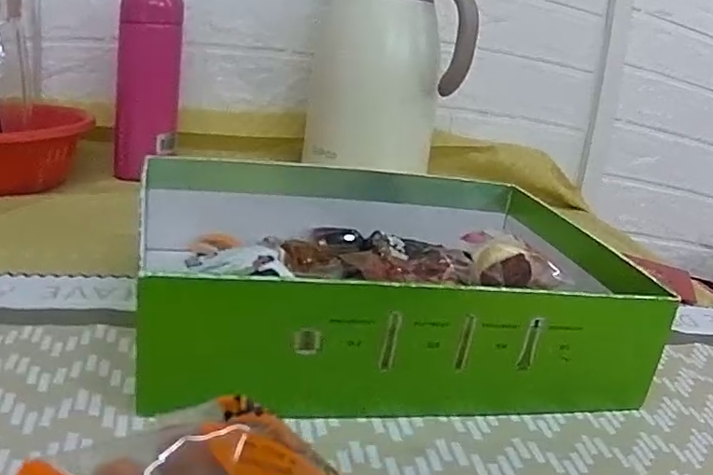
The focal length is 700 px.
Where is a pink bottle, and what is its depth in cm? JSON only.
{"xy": [150, 17], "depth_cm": 60.4}
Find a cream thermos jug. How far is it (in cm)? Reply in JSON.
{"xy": [373, 76], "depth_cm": 62.6}
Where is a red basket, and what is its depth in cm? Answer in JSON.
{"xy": [21, 160], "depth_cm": 57.0}
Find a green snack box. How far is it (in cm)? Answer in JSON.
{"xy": [301, 345], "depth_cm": 29.9}
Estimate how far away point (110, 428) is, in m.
0.300
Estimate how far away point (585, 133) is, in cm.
79.3
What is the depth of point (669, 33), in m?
0.732
